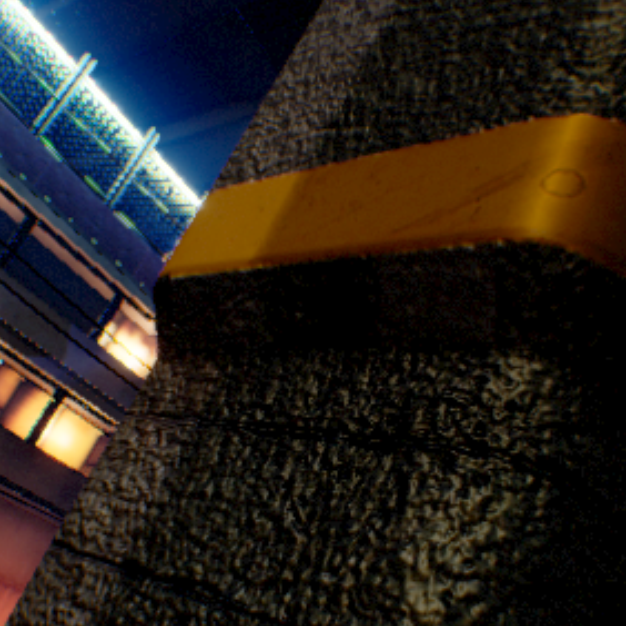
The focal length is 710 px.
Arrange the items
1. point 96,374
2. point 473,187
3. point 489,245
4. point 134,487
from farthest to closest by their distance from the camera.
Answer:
1. point 96,374
2. point 134,487
3. point 473,187
4. point 489,245

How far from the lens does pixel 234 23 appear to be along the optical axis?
2987 centimetres

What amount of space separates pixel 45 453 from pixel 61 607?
54.6 ft

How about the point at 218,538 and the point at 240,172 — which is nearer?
the point at 218,538

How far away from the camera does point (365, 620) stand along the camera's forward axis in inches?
43.9

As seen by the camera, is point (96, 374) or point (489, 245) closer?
point (489, 245)

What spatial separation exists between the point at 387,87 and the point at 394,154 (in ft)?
1.02

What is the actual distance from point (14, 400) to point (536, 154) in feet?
59.2

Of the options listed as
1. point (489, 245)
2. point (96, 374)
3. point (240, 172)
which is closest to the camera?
point (489, 245)

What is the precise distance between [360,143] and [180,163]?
1412 inches

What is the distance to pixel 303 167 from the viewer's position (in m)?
1.97

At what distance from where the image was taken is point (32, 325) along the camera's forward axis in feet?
55.8

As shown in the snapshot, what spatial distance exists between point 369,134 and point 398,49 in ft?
1.13

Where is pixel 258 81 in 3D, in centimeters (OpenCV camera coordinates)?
(-218, -937, 3175)

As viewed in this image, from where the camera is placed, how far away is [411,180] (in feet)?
5.36

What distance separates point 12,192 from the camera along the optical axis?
672 inches

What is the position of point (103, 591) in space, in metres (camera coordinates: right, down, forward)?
(-0.47, 0.63, 1.53)

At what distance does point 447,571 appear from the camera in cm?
110

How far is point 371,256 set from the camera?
1553 mm

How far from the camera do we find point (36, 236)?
18391 millimetres

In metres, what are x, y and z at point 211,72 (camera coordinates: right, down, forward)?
(-4.28, -10.10, 33.09)

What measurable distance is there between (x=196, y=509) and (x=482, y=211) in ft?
2.84

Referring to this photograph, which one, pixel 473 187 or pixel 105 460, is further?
pixel 105 460
